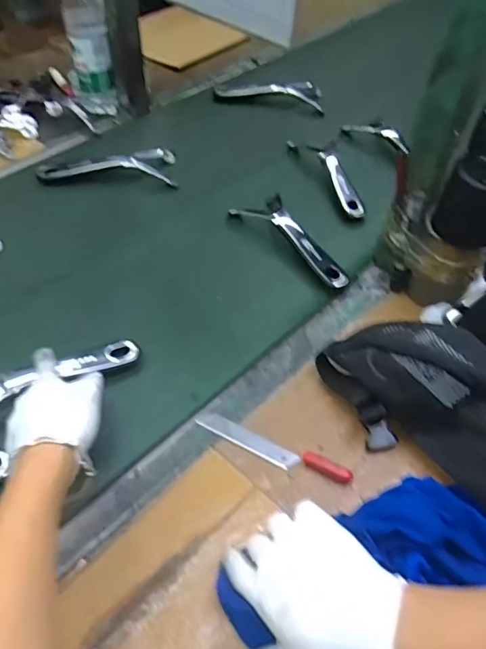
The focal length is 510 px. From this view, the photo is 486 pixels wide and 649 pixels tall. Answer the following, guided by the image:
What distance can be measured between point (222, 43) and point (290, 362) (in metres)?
0.769

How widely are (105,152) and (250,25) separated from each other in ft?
1.041

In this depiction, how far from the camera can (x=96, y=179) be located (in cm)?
74.8

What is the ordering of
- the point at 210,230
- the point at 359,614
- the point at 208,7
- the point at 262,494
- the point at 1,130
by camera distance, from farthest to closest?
the point at 1,130 → the point at 210,230 → the point at 208,7 → the point at 262,494 → the point at 359,614

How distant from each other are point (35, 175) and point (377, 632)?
0.709 meters

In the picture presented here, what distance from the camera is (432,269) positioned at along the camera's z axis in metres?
0.575

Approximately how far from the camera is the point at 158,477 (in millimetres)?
479

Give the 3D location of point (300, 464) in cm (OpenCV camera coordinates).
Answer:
(5.6, 13.5, 49.2)

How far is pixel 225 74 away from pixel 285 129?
23.2 cm

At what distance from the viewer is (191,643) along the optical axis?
1.306 ft

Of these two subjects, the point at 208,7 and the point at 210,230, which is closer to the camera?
the point at 208,7

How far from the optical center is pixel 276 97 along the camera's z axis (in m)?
0.913

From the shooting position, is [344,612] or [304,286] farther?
[304,286]

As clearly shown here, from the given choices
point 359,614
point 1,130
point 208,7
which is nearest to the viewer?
point 359,614

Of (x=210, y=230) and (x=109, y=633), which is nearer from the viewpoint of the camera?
(x=109, y=633)

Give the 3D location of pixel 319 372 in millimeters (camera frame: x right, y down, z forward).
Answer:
(83, 52, 551)

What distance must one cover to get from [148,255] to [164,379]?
20.1 cm

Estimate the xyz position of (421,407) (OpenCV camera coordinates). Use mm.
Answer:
(177, 82, 503)

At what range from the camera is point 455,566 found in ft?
1.377

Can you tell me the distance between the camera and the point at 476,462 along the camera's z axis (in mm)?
468

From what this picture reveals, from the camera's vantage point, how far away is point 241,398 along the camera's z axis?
538 mm

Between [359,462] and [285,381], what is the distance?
112mm

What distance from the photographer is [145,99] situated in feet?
2.865
